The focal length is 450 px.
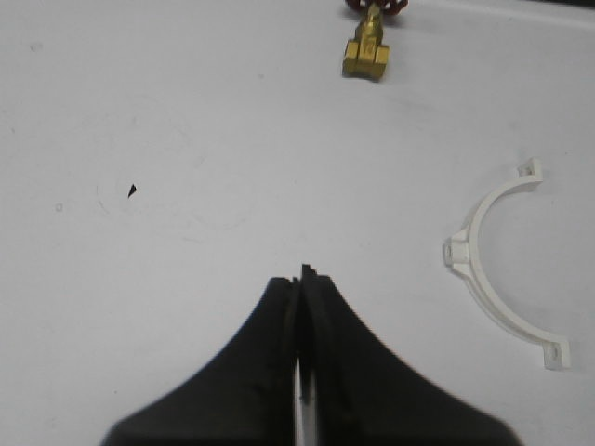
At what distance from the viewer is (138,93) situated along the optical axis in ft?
1.22

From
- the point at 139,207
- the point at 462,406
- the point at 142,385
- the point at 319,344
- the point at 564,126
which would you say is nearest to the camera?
the point at 462,406

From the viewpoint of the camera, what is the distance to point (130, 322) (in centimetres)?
30.9

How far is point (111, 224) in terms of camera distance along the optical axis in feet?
1.09

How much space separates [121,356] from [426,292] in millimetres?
213

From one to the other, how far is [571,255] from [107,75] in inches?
15.31

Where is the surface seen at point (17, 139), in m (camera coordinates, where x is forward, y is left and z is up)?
(0.350, 0.214, 0.048)

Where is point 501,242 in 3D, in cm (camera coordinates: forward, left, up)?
(34.6, -15.3, -3.1)

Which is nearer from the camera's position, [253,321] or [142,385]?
[253,321]

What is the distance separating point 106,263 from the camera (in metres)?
0.32

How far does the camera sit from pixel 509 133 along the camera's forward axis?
37.9 centimetres

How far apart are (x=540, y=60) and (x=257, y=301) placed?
0.32 metres

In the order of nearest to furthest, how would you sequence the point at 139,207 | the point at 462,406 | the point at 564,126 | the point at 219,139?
the point at 462,406
the point at 139,207
the point at 219,139
the point at 564,126

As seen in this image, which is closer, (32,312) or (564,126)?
(32,312)

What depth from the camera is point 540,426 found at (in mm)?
302

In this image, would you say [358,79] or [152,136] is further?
[358,79]

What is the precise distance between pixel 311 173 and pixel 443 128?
118 mm

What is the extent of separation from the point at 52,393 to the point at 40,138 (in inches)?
7.27

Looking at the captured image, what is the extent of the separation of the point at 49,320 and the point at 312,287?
26.0 centimetres

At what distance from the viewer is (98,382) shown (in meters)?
0.29

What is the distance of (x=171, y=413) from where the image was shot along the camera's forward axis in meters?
0.06

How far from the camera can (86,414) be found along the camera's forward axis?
288 mm

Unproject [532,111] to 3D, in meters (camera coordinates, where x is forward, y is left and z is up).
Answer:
(0.388, -0.197, 0.076)
